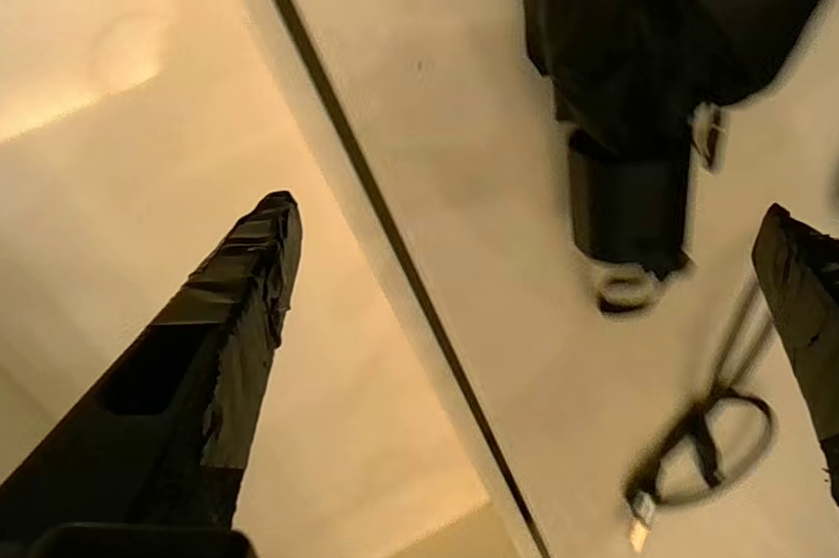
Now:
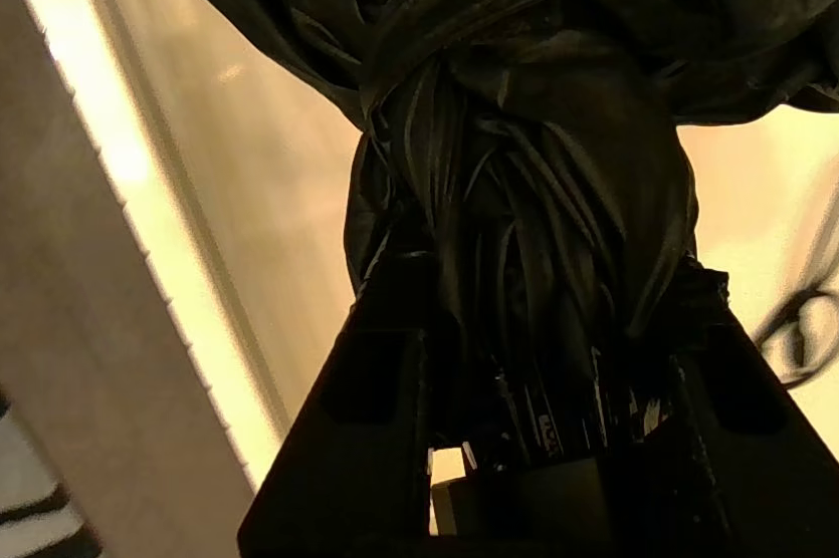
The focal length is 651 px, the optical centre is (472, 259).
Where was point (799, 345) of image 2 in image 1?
[716, 454]
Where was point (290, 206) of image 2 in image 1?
[77, 343]
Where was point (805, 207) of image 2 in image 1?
[713, 312]
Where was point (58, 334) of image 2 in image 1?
out of view
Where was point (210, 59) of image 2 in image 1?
out of view
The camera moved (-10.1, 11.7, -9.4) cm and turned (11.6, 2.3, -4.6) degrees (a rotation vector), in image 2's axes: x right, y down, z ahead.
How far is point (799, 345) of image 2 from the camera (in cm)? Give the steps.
Same point in image 1: (716, 454)
Lens distortion: small
Without the rotation = (716, 454) rotated by (-11.6, -2.3, 4.6) degrees = (684, 625)
Parallax in y = 625 − 345 = 280 px
Pixels from centre = 625 − 259 = 366 px
Depth = (focal length × move down − pixels from centre × move ahead) / parallax = (651 × 11.7 − 366 × (-9.4)) / 280 = (7616.7 − (-3440.4)) / 280 = 11057.1 / 280 = 39.5 cm
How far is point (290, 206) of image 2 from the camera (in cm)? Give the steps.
Same point in image 1: (77, 343)
Lens distortion: small
Without the rotation = (77, 343) rotated by (-11.6, -2.3, 4.6) degrees = (10, 450)
Parallax in x = 10 − 290 = -280 px
Pixels from centre = 10 − 472 = -462 px
Depth = (focal length × move right − pixels from centre × move ahead) / parallax = (651 × (-10.1) − (-462) × (-9.4)) / (-280) = (-6575.1 − 4342.8) / (-280) = -10917.9 / (-280) = 39.0 cm
